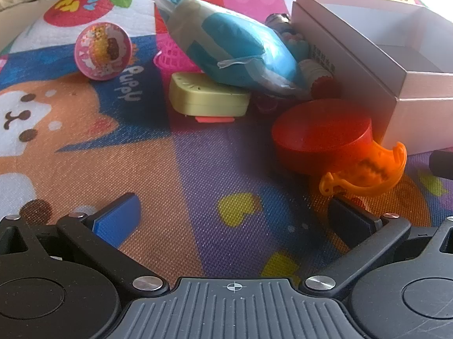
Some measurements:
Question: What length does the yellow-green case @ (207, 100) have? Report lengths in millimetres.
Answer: 56 mm

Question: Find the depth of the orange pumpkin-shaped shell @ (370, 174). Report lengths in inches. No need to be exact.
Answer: 6 in

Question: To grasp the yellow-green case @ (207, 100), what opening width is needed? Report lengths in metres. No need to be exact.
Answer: 0.03 m

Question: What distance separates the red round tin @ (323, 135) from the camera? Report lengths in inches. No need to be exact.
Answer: 6 in

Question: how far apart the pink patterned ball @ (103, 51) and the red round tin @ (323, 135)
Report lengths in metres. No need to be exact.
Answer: 0.20 m

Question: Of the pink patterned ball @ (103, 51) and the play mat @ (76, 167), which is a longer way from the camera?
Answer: the pink patterned ball

